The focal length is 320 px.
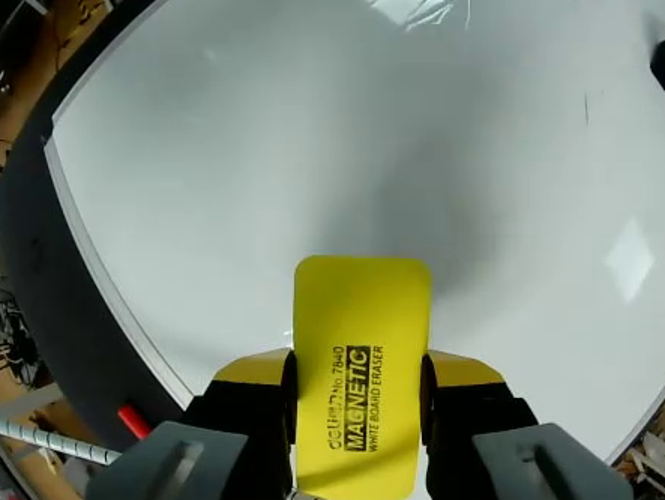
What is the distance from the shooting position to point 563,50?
153 mm

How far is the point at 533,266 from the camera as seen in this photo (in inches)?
6.34

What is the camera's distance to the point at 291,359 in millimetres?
98

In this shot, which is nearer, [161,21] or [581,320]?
[581,320]

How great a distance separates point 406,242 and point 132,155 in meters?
0.192

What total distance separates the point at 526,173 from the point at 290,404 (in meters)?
0.174

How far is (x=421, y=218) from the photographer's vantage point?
0.549 ft

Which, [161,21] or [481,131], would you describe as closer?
[481,131]

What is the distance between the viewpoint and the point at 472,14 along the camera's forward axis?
0.523 feet

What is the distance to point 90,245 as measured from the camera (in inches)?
7.46

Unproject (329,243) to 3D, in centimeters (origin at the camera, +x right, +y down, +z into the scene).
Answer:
(-0.2, -0.3, 17.2)

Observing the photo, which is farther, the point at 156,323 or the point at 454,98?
the point at 156,323

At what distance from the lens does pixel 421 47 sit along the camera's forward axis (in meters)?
0.164

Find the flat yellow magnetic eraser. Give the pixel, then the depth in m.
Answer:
(361, 331), 0.102 m

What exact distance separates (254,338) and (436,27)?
0.228 meters

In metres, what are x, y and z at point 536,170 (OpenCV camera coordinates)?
(0.124, -0.046, 0.159)

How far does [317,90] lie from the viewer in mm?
171

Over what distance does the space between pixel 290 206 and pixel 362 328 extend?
9.3cm
